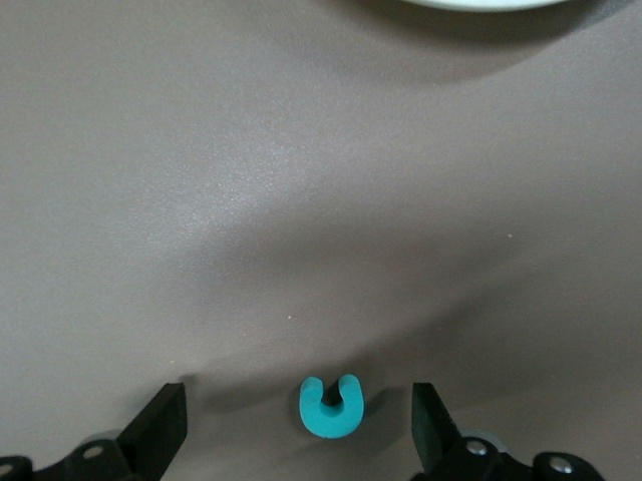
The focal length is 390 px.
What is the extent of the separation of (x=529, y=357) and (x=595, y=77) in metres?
0.11

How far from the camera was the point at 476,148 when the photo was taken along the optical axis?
0.15 m

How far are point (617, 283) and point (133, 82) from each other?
0.20 m

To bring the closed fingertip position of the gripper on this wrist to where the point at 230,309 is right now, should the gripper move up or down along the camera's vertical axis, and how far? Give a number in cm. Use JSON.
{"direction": "up", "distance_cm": 3.7}

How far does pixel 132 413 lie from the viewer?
15.5cm

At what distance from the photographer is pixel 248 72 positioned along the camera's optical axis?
5.74 inches

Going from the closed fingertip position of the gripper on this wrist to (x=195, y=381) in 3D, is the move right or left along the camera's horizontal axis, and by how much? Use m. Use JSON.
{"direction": "left", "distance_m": 0.041}

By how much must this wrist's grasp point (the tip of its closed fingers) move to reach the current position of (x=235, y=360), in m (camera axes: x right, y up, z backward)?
(-0.025, 0.016, 0.011)

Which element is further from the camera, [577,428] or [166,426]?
[577,428]

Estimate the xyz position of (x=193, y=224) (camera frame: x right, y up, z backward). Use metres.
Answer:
(-0.051, 0.008, -0.150)

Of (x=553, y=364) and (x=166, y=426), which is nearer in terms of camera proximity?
(x=166, y=426)

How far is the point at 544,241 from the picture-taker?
15.2cm

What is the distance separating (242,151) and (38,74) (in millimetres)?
81

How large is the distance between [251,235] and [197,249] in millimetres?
22

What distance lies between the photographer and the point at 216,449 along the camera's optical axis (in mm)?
156

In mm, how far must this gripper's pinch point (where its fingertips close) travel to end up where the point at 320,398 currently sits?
18

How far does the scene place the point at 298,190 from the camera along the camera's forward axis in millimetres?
149

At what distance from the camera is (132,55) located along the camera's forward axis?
0.14m

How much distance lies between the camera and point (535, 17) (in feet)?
0.48

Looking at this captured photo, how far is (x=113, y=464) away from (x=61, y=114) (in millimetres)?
125

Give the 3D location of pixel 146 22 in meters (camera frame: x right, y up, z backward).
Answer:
(-0.066, 0.083, -0.144)

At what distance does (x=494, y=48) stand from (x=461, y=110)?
0.086ft

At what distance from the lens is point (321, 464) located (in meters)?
0.16

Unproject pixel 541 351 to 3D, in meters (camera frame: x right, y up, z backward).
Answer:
(0.087, -0.043, -0.155)
